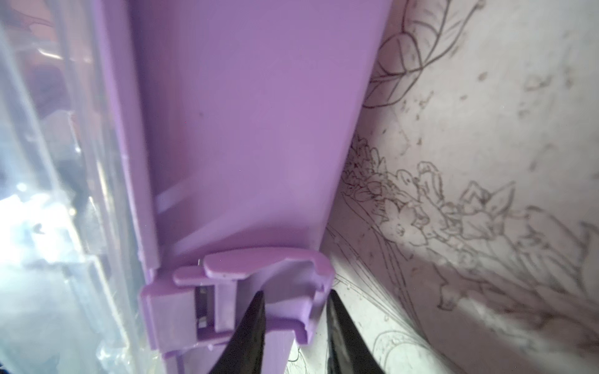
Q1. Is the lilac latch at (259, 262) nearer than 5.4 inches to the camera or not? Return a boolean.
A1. True

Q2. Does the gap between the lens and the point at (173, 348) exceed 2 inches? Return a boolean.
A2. True

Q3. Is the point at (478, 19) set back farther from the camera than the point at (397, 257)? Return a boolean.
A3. False

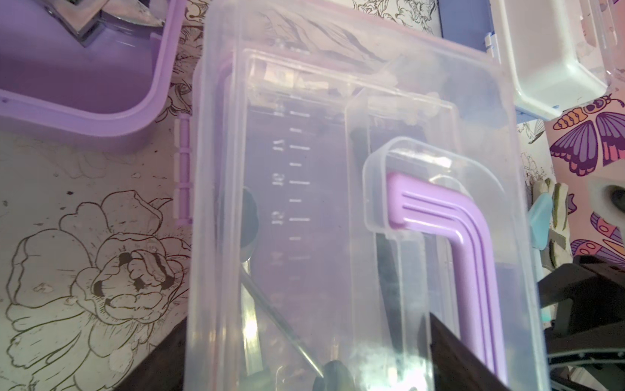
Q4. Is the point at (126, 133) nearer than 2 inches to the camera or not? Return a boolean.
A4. False

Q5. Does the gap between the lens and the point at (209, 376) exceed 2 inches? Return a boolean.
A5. True

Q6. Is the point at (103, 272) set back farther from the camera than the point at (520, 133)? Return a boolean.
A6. False

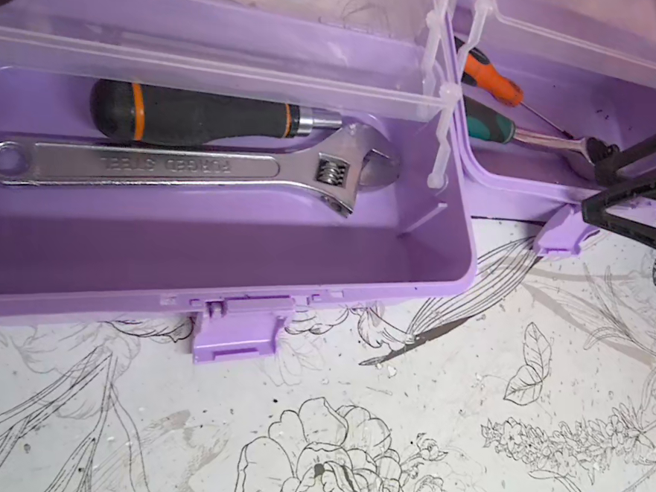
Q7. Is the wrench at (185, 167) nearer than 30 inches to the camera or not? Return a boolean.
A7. True

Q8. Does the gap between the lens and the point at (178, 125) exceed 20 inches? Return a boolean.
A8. False

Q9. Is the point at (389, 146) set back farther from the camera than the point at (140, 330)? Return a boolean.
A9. True

